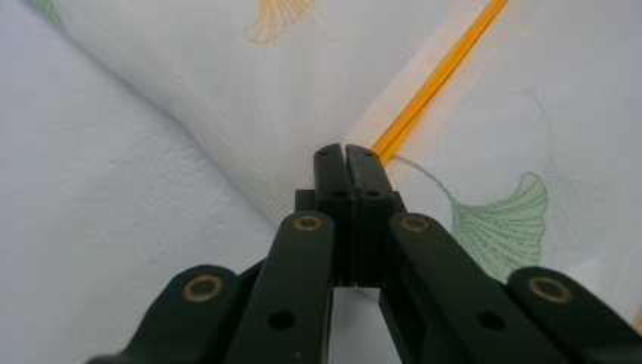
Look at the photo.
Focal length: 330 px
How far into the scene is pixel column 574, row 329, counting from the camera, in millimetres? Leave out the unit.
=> 50
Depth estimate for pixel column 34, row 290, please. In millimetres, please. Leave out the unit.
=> 110
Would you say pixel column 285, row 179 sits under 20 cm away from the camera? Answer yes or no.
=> Yes.
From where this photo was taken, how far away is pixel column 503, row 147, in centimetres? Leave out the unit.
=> 13.4
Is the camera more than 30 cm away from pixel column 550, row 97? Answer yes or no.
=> No.
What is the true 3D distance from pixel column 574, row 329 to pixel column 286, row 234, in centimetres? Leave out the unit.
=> 5.3
